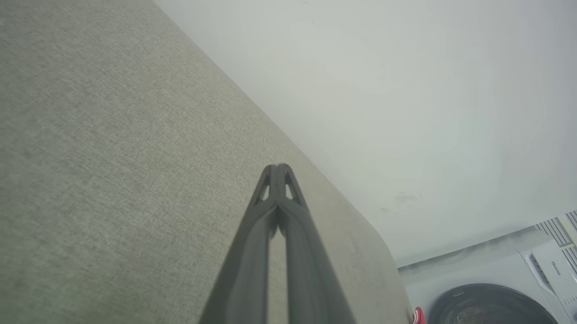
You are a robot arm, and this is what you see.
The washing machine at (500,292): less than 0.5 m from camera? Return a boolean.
False
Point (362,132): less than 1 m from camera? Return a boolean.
True
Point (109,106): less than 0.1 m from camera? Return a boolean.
False
